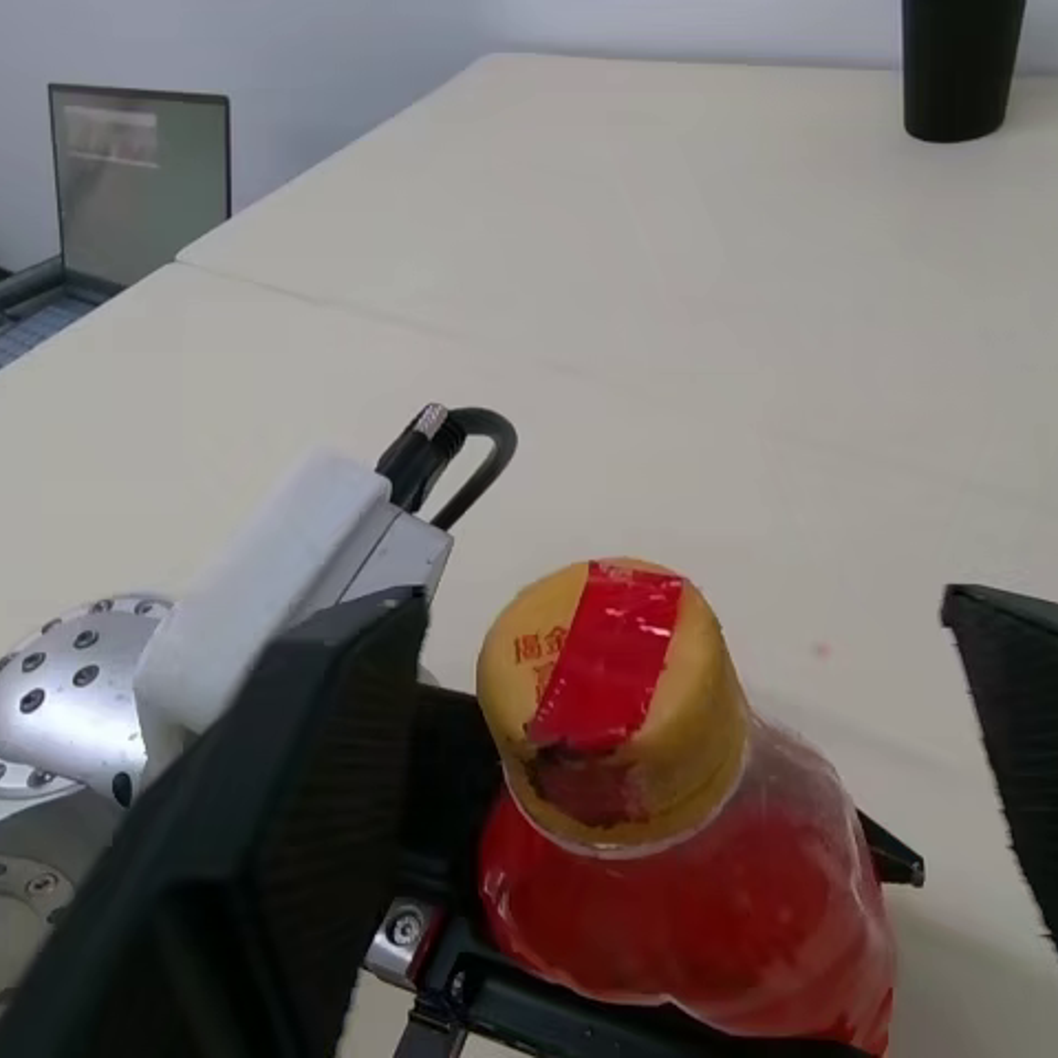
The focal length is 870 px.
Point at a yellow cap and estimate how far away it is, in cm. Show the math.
Position in the image: (646, 783)
Edge pixels: (566, 567), (659, 838)
Apparent size = √((659 − 566)² + (838 − 567)²) = 287 px
Physical size ≈ 3.3 cm
Depth = focal length × physical size / apparent size = 870 × 3.3 / 287 = 10.0 cm
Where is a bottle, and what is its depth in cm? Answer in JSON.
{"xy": [673, 854], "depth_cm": 11.2}
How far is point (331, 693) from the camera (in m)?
0.073
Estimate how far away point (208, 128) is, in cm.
85.7
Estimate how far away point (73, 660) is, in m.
0.185
